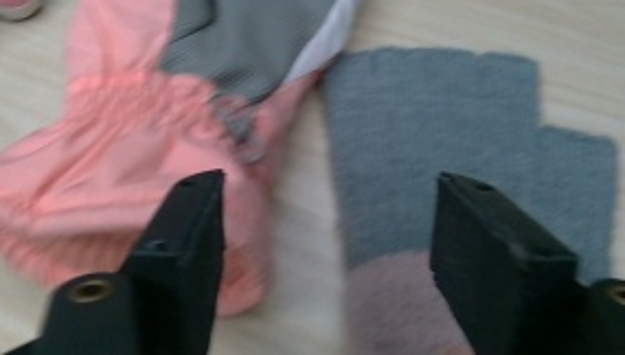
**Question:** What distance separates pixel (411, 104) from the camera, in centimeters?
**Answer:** About 20.0 centimeters.

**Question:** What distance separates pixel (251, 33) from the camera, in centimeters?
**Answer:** About 17.4 centimeters.

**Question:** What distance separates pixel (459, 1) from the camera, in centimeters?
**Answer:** About 23.6 centimeters.

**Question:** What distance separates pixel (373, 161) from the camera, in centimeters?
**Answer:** About 18.6 centimeters.

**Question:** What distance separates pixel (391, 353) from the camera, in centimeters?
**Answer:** About 15.2 centimeters.

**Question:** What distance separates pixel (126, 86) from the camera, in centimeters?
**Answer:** About 15.5 centimeters.

